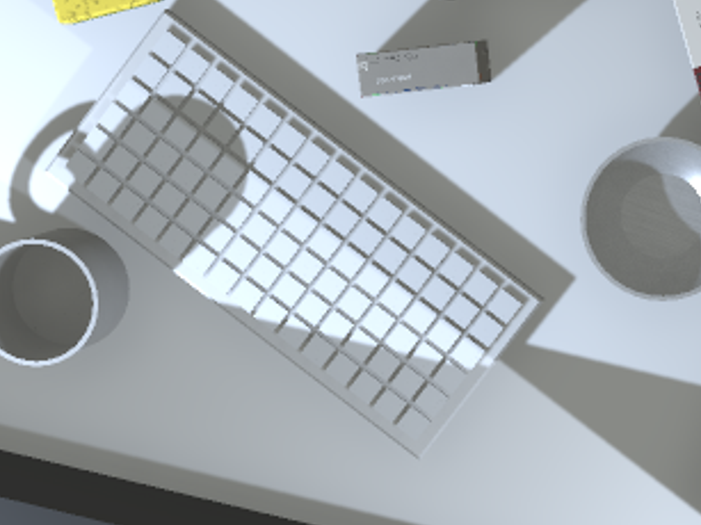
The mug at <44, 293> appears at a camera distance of 1.54 m.
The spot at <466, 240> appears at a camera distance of 1.49 m.
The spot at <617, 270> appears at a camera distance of 1.47 m.
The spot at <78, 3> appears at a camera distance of 1.49 m.
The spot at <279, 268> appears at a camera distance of 1.50 m.
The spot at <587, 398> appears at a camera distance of 1.50 m.
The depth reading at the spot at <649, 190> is 1.48 m.
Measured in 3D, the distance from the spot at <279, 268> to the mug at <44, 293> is 0.16 m.
